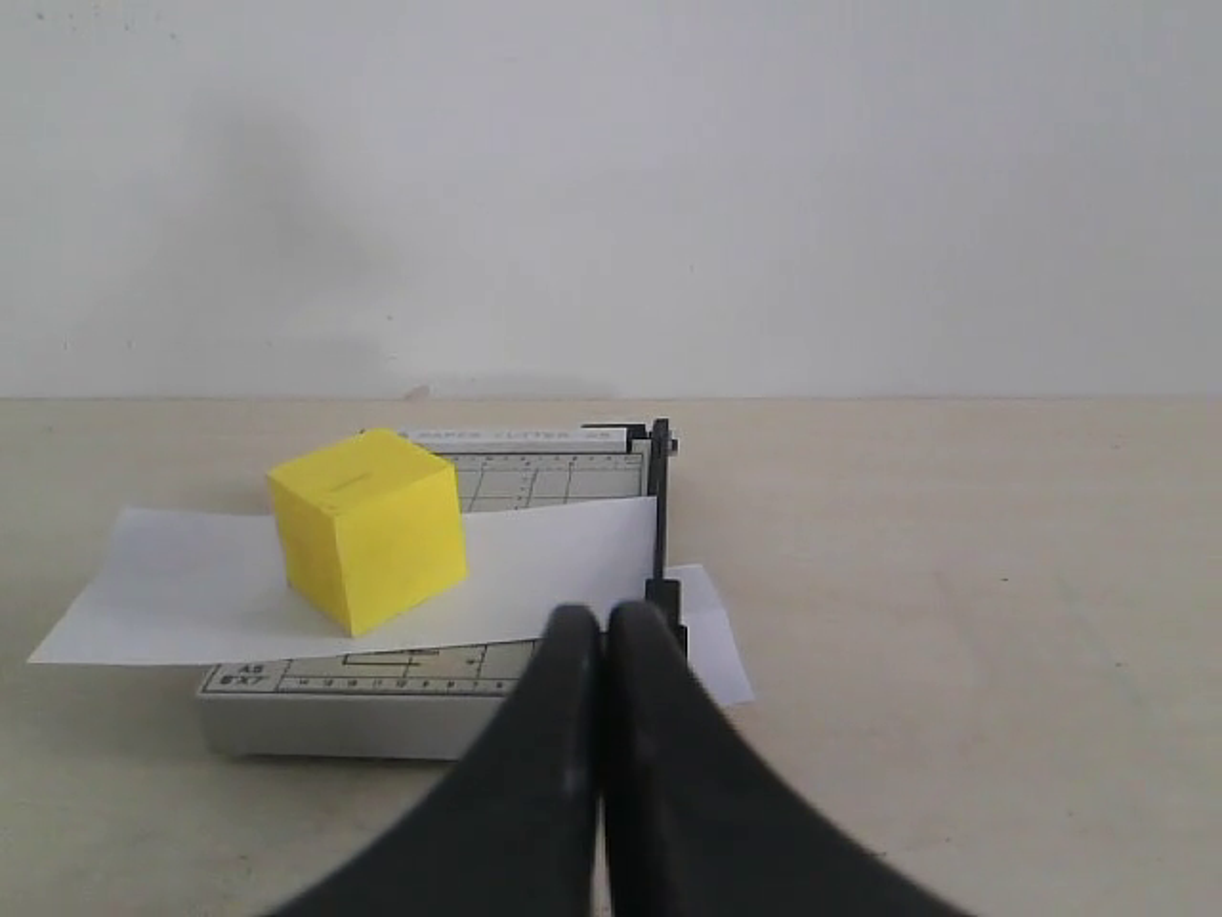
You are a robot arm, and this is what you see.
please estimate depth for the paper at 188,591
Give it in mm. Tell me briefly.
Looks like 443 mm.

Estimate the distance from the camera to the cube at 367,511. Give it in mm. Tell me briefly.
Somewhere near 395 mm.

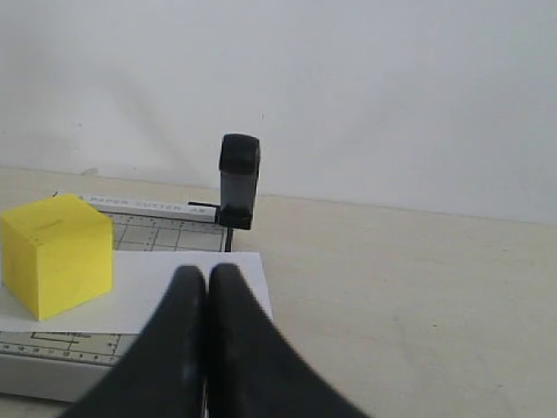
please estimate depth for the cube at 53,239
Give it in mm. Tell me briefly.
Looks like 394 mm.

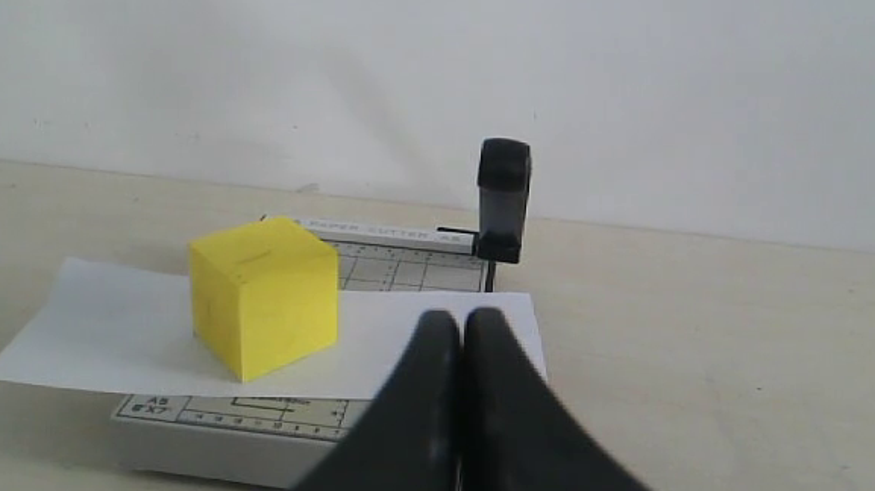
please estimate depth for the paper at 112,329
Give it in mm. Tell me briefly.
Looks like 443 mm.

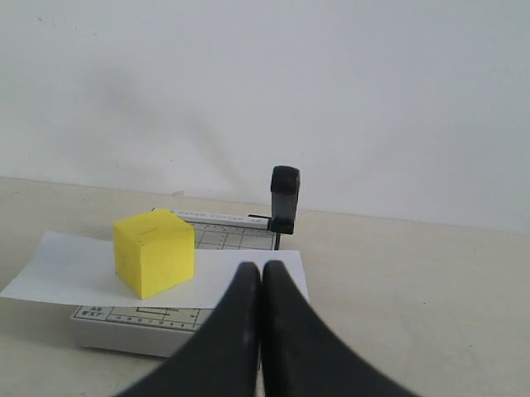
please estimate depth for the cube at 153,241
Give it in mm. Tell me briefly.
Looks like 395 mm.

